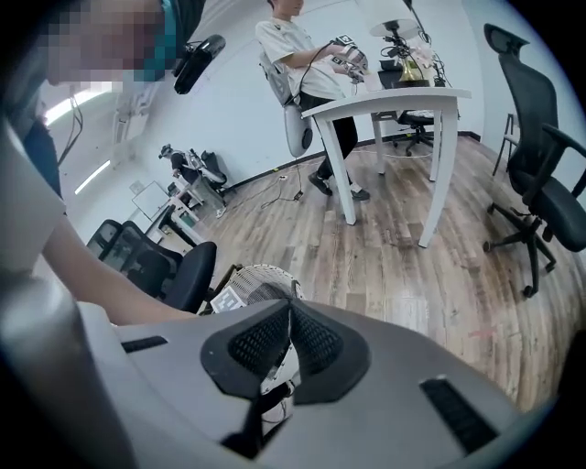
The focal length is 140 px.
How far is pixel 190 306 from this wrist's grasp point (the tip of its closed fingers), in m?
0.697

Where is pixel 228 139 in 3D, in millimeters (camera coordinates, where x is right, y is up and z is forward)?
(-1260, 1801, 2277)

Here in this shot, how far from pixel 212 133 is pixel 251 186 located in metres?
1.377

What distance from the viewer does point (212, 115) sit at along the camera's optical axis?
1.921 m

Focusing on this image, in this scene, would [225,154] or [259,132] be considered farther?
[225,154]

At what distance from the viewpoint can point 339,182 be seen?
2.472ft

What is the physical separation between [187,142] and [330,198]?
11.346ft

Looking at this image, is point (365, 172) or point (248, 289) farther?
point (365, 172)

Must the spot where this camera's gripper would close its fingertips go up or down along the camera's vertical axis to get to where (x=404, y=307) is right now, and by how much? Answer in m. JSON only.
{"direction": "down", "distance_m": 0.312}

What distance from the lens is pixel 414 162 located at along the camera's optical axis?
3.672 feet

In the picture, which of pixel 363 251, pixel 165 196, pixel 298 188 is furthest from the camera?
pixel 165 196

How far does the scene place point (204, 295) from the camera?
586mm

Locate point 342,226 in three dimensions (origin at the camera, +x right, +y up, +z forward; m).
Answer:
(0.376, 0.037, 1.004)

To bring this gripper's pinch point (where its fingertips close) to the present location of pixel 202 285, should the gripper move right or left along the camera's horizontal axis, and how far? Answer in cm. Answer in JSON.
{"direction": "left", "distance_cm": 43.6}

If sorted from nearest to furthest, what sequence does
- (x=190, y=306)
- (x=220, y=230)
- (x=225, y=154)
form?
(x=190, y=306), (x=220, y=230), (x=225, y=154)

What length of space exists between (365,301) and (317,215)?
79.2cm

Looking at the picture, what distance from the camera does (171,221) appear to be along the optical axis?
26.93 inches

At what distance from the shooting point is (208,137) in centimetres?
227.5

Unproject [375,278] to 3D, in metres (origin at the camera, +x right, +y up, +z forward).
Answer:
(0.452, -0.258, 0.667)

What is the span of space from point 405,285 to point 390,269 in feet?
0.380

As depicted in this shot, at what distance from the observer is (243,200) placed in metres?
2.340

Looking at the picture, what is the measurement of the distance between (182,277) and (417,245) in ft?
4.645

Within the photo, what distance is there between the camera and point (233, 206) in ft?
7.752

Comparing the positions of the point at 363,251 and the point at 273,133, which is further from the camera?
the point at 273,133

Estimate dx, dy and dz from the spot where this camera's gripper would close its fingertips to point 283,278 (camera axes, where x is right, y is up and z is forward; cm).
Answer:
(-3.0, -13.3, 41.9)

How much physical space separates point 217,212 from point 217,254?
1.218m

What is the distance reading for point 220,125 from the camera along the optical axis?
205.7 centimetres
